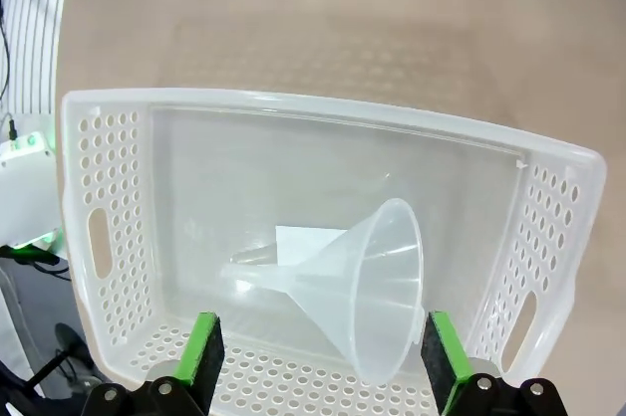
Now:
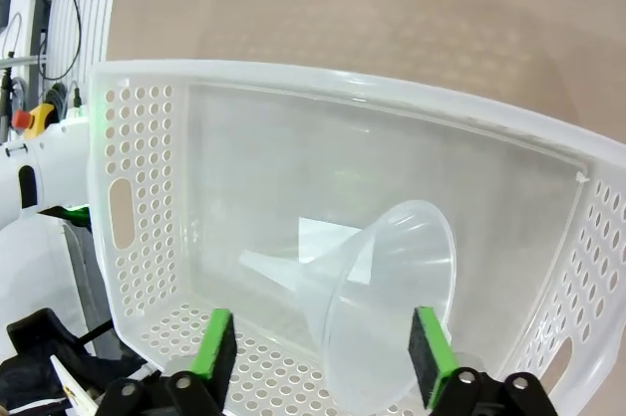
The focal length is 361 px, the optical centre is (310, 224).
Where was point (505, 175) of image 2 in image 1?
[457, 169]
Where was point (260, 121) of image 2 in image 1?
[230, 141]
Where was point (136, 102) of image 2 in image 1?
[106, 130]
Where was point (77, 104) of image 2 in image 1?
[12, 137]
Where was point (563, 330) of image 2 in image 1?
[524, 287]
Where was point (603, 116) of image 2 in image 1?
[534, 113]
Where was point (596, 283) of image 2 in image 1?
[546, 244]
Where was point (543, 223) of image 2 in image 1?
[491, 204]
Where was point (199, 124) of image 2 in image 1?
[166, 148]
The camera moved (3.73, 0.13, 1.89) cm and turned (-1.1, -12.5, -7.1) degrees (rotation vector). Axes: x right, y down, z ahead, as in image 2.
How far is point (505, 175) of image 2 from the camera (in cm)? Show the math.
In image 1: (457, 169)
Lens distortion: too large to triangulate
Depth ≈ 16.3 cm
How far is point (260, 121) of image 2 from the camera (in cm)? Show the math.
In image 1: (230, 141)
Lens distortion: small
Corrected for the turn = (230, 141) rotated by (1.1, 12.5, 7.1) degrees = (321, 131)
Parallax in x = 321 - 260 = 61 px
Pixels from centre = 321 - 310 = 11 px
Depth = (focal length * move right - pixels from centre * move ahead) / parallax = (361 * 3.73 - 11 * 1.89) / 61 = (1346.53 - 20.79) / 61 = 1325.74 / 61 = 21.7 cm
